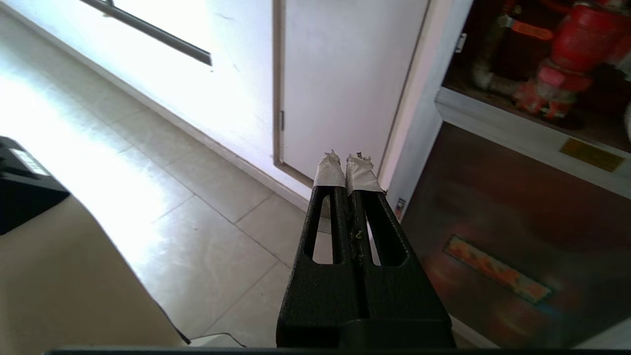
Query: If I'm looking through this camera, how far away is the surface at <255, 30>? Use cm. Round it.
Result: Close to 123 cm.
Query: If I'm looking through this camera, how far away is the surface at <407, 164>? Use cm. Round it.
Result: Close to 88 cm.
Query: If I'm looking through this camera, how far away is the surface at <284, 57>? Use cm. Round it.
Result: Close to 126 cm.
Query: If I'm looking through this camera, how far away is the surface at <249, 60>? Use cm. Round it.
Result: Close to 135 cm.
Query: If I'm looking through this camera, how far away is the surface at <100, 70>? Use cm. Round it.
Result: Close to 254 cm.
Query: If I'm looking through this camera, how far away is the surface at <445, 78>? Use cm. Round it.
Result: Close to 72 cm.
